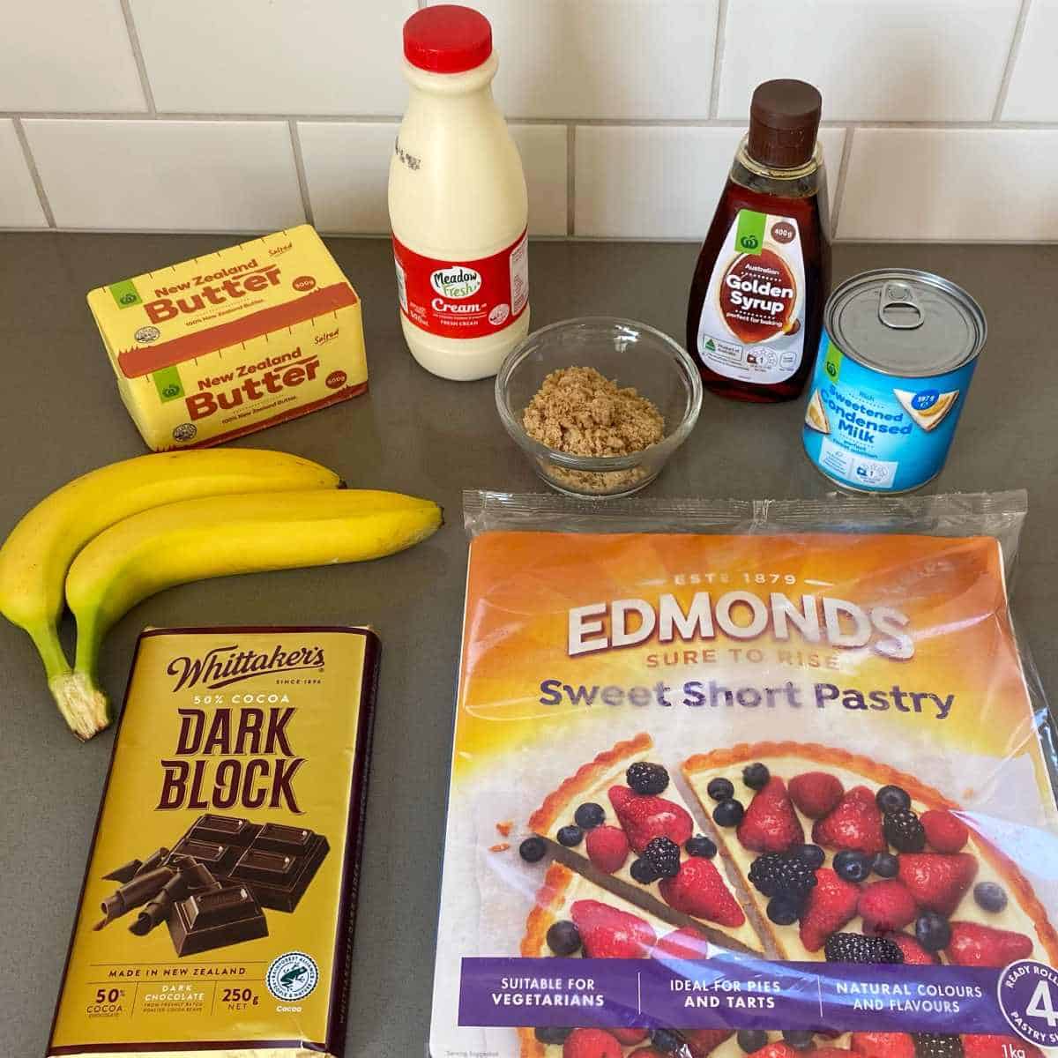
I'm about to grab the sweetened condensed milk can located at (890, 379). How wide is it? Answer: It measures about 0.069 metres.
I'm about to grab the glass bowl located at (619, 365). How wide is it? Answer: It measures about 0.101 metres.
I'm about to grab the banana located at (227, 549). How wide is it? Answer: It measures about 0.034 metres.
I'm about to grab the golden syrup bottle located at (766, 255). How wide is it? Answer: It measures about 0.060 metres.
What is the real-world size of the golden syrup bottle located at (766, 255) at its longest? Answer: around 0.150 metres
